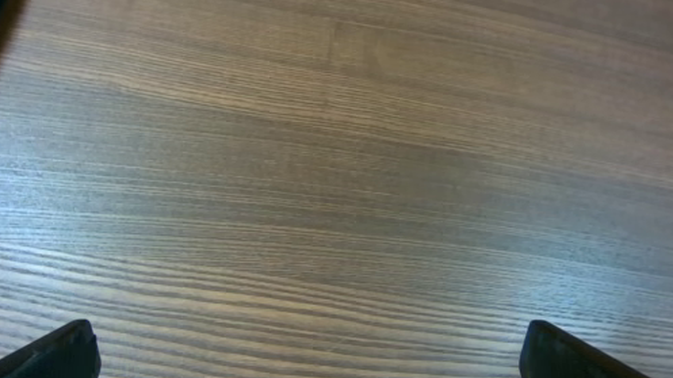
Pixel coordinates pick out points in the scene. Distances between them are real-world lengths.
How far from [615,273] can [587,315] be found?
0.048 m

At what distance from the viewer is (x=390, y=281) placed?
0.326m

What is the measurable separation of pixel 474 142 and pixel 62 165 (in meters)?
0.317

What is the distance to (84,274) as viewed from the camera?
0.276 metres

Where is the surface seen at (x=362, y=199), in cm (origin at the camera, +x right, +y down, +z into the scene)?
(1.9, 0.8, 33.8)

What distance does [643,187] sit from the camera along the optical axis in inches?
16.13

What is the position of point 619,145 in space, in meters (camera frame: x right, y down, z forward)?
(0.260, -0.040, 0.416)

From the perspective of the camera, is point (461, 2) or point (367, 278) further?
point (461, 2)

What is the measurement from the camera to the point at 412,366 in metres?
0.314

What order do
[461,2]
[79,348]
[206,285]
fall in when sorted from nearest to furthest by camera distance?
[79,348] < [206,285] < [461,2]

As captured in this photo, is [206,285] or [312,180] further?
[312,180]

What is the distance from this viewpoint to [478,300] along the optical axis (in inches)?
13.39

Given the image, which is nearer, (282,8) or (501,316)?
(501,316)

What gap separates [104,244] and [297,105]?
0.564ft

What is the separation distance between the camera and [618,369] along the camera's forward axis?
7.3 cm

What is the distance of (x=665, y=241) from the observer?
39.9cm

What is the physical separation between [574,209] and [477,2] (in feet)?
0.688

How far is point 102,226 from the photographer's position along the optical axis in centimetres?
28.7

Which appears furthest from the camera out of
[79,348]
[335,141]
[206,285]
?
[335,141]

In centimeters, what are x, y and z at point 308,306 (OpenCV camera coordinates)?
(-2.0, 8.2, 30.7)

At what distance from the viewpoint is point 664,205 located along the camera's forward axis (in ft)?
1.344

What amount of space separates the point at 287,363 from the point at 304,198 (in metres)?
0.116

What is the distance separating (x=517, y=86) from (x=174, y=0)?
306 mm
